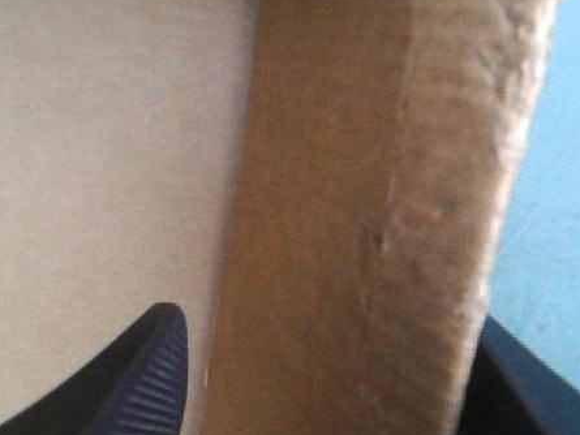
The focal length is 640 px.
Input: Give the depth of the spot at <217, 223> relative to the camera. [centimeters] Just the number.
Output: 19.5
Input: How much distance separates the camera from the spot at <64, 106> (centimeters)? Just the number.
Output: 19.2
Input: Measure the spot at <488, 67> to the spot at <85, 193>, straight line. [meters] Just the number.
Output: 0.139
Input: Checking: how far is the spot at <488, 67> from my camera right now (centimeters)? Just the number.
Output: 9.1
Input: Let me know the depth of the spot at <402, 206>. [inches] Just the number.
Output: 4.2
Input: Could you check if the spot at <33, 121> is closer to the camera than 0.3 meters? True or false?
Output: True
